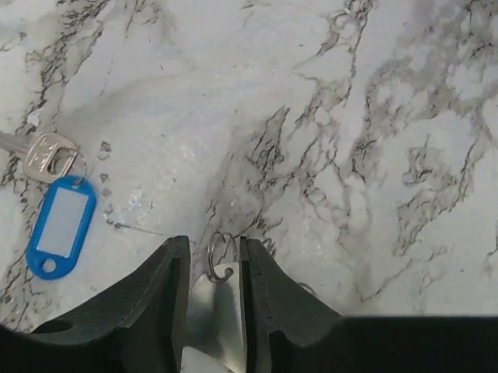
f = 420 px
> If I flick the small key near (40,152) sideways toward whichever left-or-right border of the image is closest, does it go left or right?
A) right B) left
B
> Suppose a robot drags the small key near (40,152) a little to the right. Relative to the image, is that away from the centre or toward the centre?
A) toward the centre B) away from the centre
A
